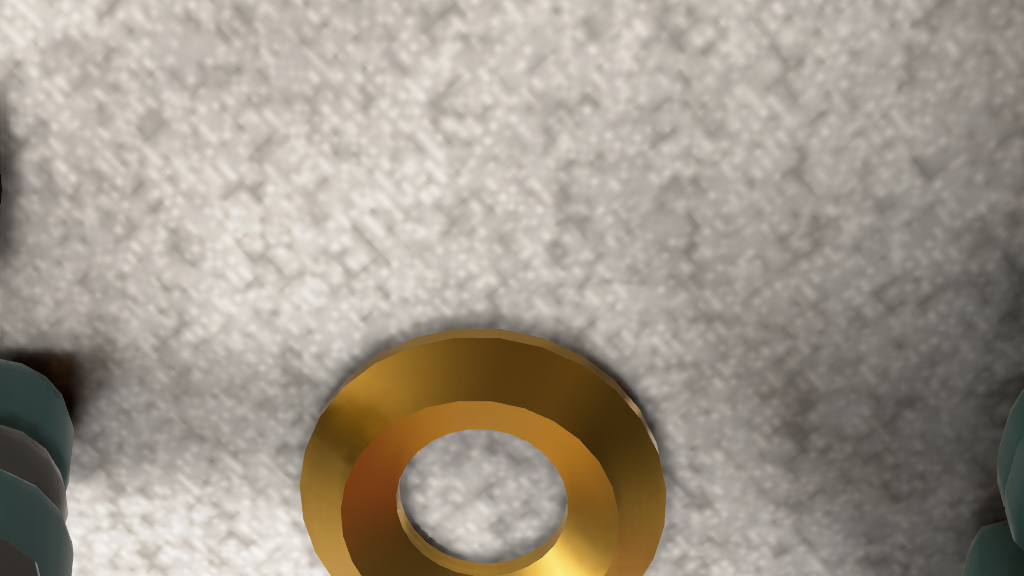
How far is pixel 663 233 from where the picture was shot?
160 millimetres

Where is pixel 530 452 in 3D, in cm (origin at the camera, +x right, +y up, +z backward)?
(0.3, -3.1, -17.6)

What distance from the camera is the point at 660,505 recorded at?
17.4 cm

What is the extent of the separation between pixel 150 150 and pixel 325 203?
1.19 inches

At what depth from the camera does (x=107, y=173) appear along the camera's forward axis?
161 mm

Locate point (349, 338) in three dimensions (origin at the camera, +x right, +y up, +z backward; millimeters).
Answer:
(-29, -9, -170)

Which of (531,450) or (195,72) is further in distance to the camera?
(531,450)

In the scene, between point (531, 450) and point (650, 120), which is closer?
point (650, 120)

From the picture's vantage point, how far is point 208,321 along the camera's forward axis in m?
0.170

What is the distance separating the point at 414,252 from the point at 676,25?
57mm

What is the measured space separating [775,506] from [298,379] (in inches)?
3.61

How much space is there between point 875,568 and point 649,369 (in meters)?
0.061

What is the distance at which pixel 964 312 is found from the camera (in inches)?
6.41

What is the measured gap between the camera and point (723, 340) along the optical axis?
16.7cm

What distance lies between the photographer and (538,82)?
0.152 metres

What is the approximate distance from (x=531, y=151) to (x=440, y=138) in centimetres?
1.5

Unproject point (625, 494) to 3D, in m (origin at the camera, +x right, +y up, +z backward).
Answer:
(0.020, -0.037, -0.168)

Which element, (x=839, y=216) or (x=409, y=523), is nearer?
(x=839, y=216)

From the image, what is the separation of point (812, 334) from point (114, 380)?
0.126 m

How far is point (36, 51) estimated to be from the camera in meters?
0.154

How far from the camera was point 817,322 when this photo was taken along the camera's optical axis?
0.540ft
